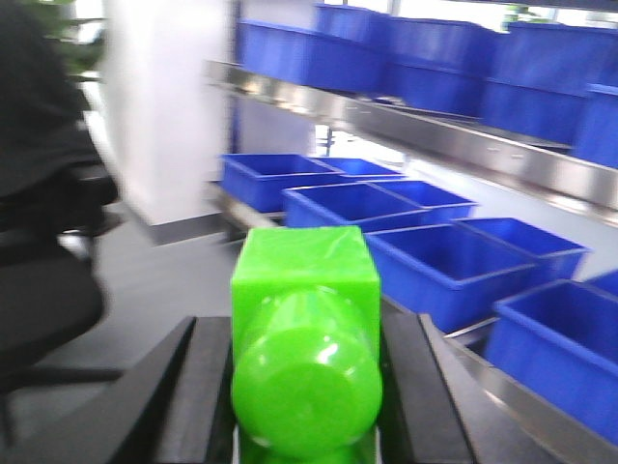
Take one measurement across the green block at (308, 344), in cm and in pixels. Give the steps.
Real size ~ 2.9 cm
Edges: (232, 346), (380, 344)
Size in the image = sqrt((380 - 232)**2 + (346 - 344)**2) = 148 px
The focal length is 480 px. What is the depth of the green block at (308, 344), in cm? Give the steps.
Distance = focal length * real size / size in the image = 480 * 2.9 / 148 = 9.4 cm
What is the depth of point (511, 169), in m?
1.09
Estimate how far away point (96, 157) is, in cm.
137.9
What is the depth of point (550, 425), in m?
1.02
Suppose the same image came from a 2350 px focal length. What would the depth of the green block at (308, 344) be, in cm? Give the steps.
Distance = focal length * real size / size in the image = 2350 * 2.9 / 148 = 46.0 cm
